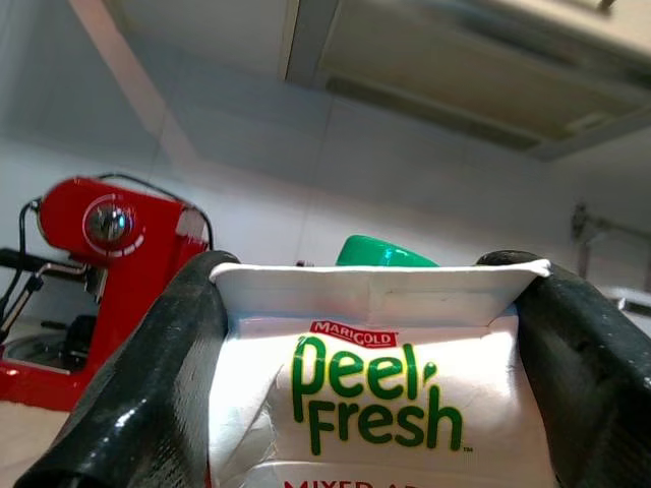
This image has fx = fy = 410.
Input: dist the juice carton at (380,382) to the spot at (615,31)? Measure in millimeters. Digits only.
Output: 585
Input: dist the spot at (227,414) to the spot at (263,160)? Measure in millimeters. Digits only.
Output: 752
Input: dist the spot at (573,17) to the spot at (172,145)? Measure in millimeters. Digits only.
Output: 641
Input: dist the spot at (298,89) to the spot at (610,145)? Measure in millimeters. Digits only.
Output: 599
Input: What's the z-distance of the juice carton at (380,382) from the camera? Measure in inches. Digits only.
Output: 2.8
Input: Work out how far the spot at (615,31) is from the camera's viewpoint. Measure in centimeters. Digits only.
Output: 47.7
